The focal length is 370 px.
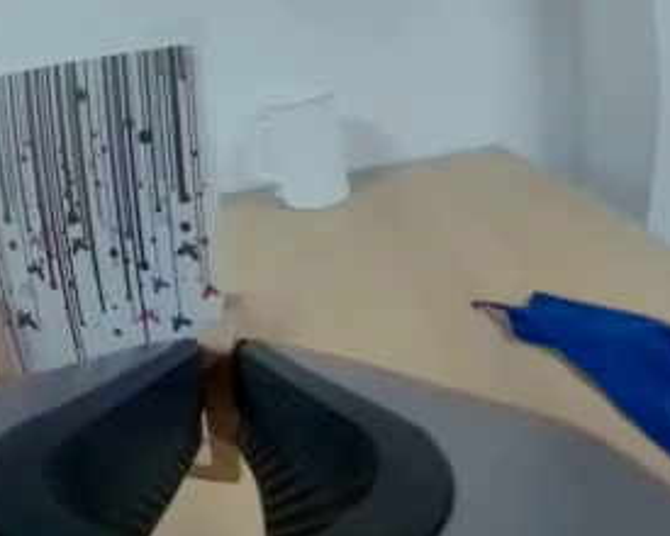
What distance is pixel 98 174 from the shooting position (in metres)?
0.09

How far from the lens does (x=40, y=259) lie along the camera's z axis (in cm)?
10.0

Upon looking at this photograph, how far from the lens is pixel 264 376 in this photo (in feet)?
0.33

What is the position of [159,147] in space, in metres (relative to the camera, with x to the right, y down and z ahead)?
(-0.050, -0.033, 0.093)

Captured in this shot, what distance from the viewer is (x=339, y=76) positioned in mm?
783

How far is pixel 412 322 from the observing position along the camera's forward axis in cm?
45.9

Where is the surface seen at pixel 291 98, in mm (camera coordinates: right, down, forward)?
(-89, -391, 796)

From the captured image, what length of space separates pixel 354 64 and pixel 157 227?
814mm

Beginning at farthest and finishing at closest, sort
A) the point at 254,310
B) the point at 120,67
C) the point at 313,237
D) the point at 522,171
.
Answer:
the point at 522,171 → the point at 313,237 → the point at 254,310 → the point at 120,67

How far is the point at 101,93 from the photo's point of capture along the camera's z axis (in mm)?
85

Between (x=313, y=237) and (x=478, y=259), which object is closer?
(x=478, y=259)

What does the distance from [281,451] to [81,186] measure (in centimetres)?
9.6

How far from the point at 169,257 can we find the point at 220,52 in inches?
31.50

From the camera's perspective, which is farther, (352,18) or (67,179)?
(352,18)

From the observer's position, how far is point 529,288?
475 millimetres

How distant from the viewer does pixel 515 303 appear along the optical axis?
45.8cm

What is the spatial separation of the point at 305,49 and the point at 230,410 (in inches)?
32.22

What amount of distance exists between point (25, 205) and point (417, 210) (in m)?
0.65

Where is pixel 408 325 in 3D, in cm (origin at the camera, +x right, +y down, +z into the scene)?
(8.6, 6.8, 45.8)

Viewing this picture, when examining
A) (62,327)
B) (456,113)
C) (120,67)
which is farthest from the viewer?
(456,113)

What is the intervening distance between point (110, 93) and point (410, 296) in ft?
1.49

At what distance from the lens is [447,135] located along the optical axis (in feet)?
2.94

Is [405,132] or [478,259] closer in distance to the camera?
[478,259]
